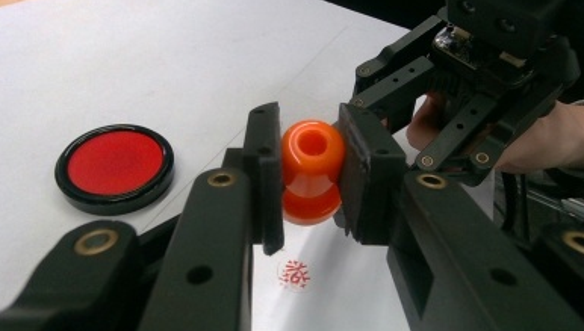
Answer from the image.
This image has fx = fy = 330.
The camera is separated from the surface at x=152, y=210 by 20 cm.
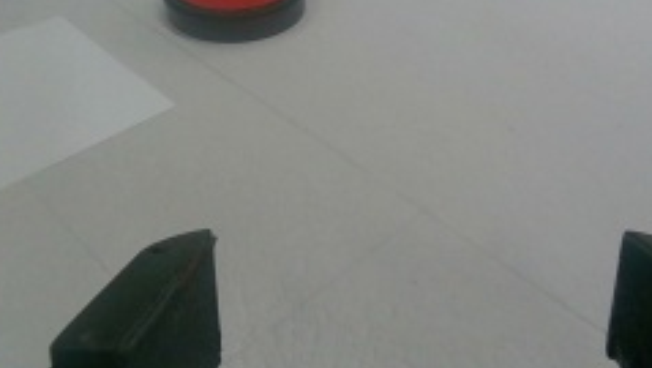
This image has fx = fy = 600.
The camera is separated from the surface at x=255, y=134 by 24 cm.
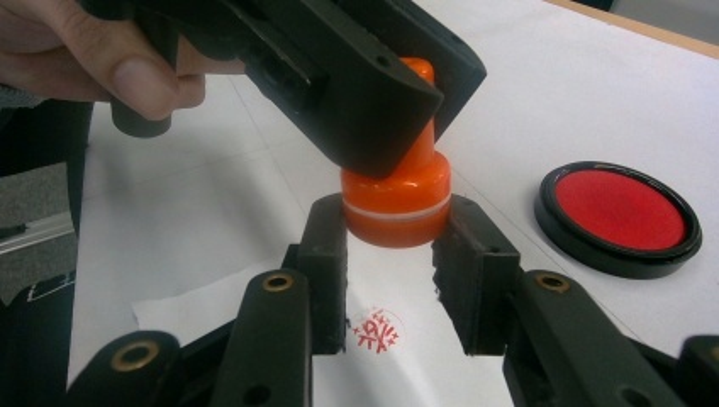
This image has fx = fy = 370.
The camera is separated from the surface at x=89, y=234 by 18 cm.
